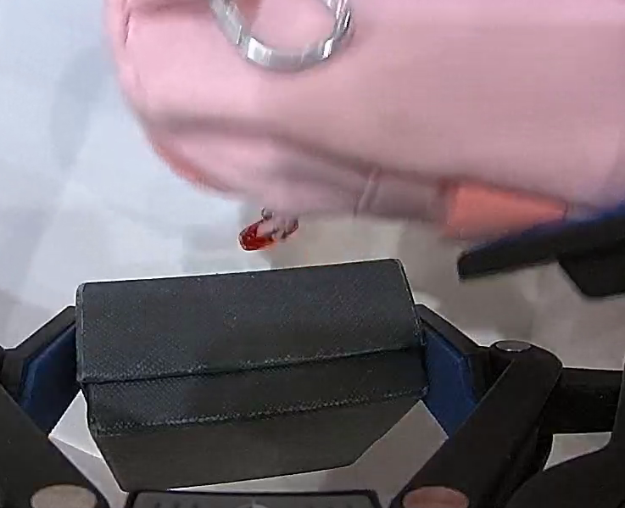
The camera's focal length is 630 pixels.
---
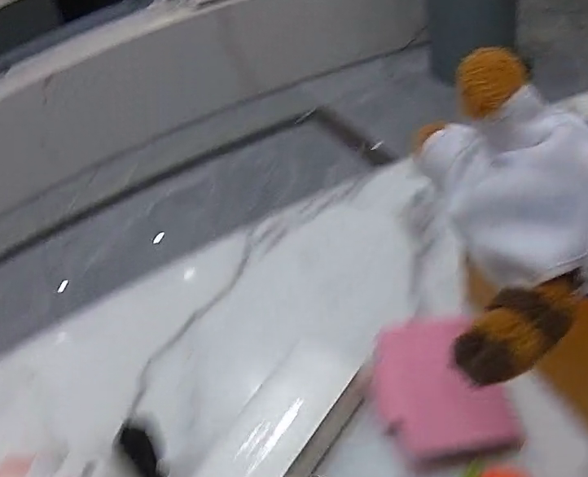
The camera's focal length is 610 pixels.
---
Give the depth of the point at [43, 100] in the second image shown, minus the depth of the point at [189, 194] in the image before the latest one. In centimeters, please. 117.6cm.
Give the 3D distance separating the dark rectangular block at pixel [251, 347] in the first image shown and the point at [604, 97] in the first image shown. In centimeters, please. About 8.0cm.
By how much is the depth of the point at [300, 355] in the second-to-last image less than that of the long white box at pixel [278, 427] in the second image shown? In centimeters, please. 21.9cm.
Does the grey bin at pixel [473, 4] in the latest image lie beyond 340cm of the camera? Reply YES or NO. NO.
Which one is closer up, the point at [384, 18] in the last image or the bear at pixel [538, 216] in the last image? The bear at pixel [538, 216] in the last image.
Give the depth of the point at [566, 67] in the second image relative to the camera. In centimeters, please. About 161.1cm.
